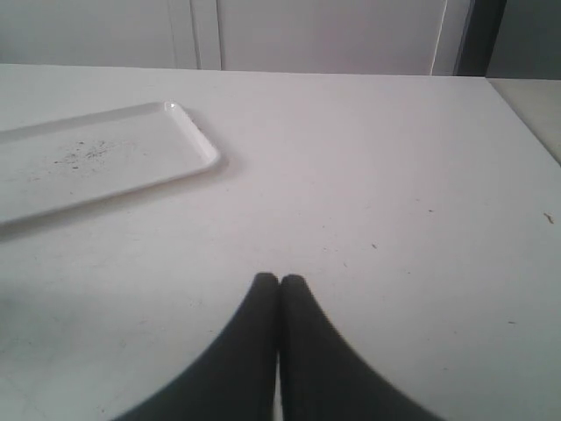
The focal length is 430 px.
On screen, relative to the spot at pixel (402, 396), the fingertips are higher.
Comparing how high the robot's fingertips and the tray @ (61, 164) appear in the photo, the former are lower.
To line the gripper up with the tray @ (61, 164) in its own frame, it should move 23.4 cm to the left and 6.6 cm down.
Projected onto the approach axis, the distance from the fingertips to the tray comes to 36.0 cm.
